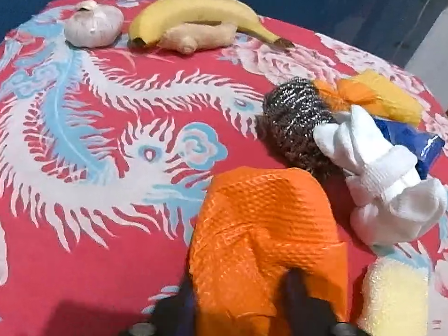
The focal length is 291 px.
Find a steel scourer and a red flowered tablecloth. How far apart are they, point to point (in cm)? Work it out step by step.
Steel scourer: at (296, 118), depth: about 16.1 cm
Red flowered tablecloth: at (42, 160), depth: about 13.7 cm
Offset in the image plane: about 14.9 cm
Depth offset = 16.1 - 13.7 = 2.4 cm
Total distance = sqrt(offset in the image plane^2 + depth offset^2) = sqrt(14.9^2 + 2.4^2) = 15.1 cm
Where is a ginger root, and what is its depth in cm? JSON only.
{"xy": [197, 38], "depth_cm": 21.8}
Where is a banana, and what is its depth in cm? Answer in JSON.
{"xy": [197, 15], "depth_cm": 24.1}
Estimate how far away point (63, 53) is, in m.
0.192
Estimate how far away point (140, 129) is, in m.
0.168
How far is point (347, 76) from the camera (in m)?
0.286
